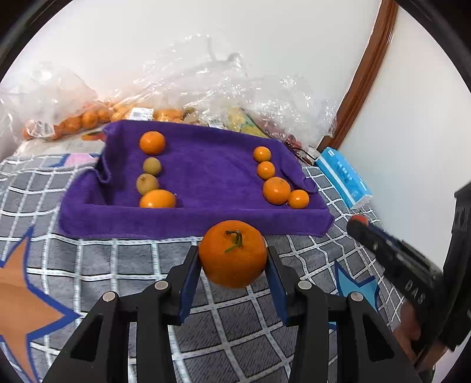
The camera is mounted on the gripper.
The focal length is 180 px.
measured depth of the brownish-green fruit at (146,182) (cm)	19
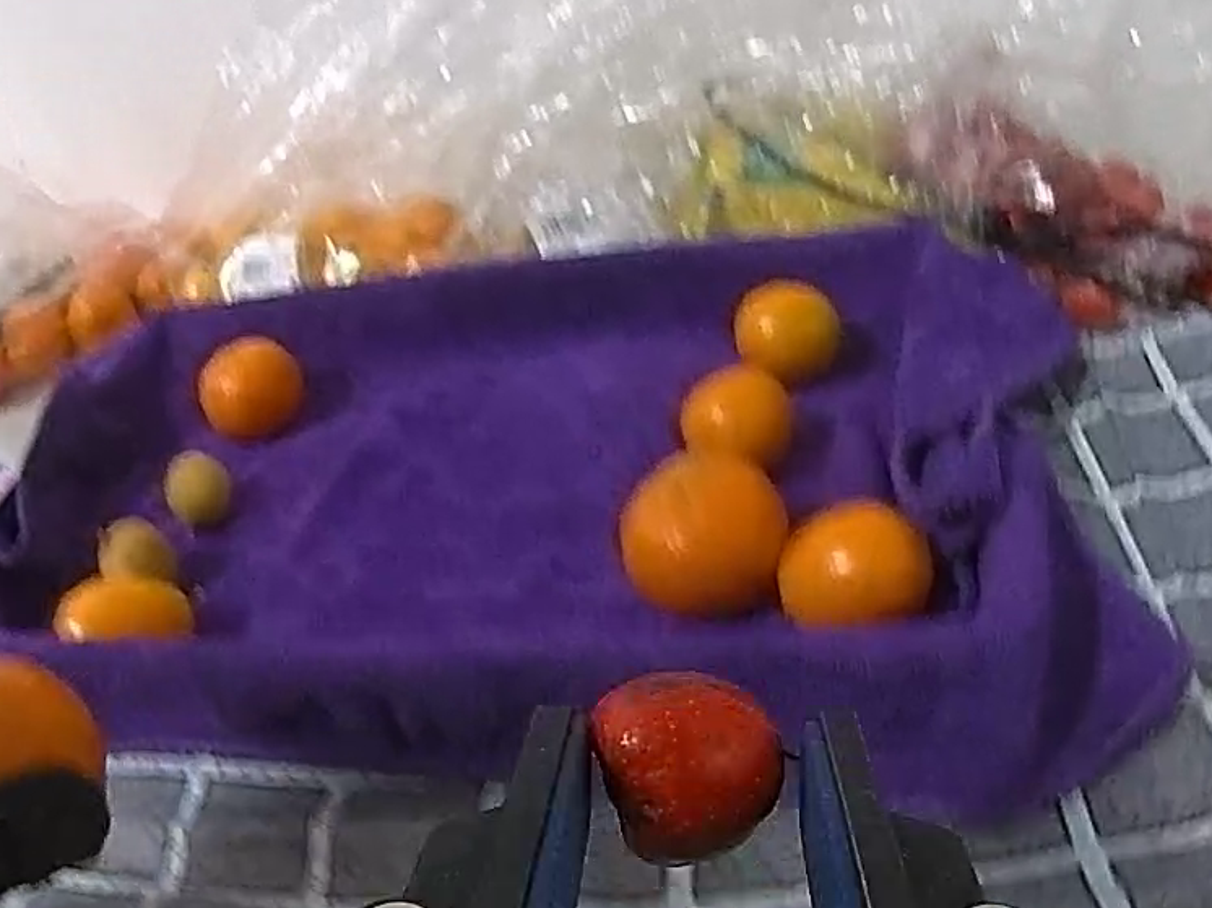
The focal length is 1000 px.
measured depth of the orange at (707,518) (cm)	24
